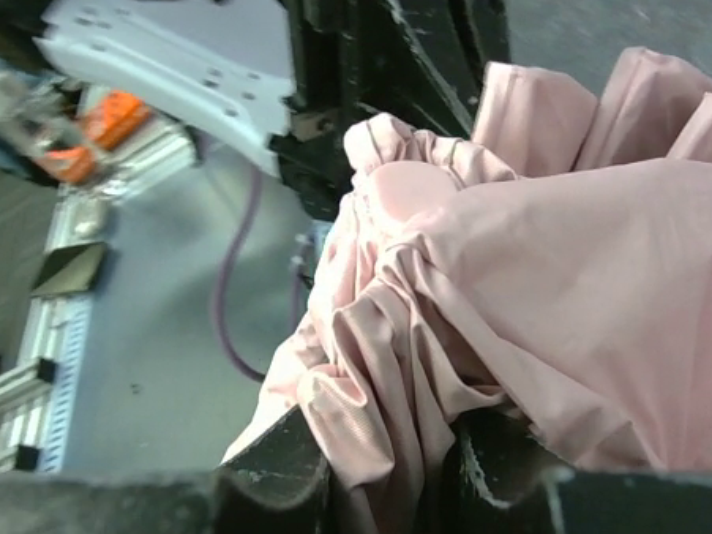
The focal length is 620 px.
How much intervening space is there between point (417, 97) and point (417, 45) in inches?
1.06

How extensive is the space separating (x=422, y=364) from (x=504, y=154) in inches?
2.82

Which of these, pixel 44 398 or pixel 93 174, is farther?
pixel 93 174

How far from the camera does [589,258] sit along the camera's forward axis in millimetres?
112

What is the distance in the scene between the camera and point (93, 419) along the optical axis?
68.2 cm

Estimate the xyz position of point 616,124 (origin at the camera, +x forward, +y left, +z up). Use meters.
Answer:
(0.133, -0.058, 0.032)

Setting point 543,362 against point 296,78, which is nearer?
point 543,362

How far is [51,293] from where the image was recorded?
0.834 meters

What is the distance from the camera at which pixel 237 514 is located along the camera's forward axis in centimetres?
4.0

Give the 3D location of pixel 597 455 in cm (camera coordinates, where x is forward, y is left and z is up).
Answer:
(9.7, -4.0, -3.1)

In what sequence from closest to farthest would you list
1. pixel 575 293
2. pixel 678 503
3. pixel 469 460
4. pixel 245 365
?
pixel 678 503 → pixel 469 460 → pixel 575 293 → pixel 245 365

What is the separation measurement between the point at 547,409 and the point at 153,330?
0.656 metres

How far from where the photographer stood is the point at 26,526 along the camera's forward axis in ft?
0.112

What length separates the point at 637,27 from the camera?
20.86 inches

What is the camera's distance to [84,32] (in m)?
0.471

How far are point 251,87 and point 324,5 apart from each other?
281mm

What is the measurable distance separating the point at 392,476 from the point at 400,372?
1.5cm

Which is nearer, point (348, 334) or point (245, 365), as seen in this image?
point (348, 334)

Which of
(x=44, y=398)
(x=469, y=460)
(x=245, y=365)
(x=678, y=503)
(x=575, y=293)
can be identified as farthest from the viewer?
(x=44, y=398)

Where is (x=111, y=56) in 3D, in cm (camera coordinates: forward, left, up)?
(46.9, 17.7, 15.3)

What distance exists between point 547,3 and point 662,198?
22.24 inches

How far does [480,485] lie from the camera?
68 millimetres

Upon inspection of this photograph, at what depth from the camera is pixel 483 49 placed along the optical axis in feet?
0.648
